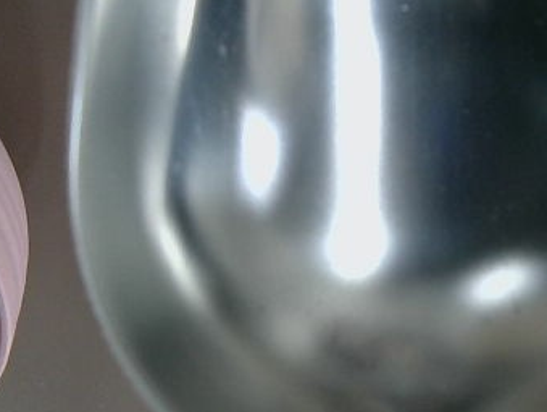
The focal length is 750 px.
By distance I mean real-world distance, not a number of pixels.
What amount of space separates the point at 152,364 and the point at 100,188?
0.032m

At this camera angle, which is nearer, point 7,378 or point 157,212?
point 157,212

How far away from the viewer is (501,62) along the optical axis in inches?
5.34

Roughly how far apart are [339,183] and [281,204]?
0.011 m

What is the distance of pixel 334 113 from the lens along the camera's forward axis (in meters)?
0.135

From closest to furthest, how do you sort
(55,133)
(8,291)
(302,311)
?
(302,311), (8,291), (55,133)

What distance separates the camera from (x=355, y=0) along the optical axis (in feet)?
0.451

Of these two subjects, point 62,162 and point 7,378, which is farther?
point 7,378

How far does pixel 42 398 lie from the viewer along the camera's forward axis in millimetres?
468

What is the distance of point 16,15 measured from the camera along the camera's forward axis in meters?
0.323

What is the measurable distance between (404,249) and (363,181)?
0.014 meters

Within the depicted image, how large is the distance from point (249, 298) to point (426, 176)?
38 mm

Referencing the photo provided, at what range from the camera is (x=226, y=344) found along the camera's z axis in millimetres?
127

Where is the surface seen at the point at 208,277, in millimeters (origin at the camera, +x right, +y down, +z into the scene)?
(-11, 12, 131)

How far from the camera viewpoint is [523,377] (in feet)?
0.394

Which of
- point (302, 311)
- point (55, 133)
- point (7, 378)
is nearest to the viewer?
point (302, 311)

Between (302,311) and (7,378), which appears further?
(7,378)

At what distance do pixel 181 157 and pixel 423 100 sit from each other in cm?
4.4

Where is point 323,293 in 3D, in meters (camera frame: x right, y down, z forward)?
(0.009, 0.015, 0.128)

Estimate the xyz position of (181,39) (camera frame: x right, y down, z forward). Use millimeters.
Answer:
(-16, -29, 139)

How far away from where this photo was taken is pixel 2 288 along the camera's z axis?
28.4 centimetres

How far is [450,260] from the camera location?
12.9cm
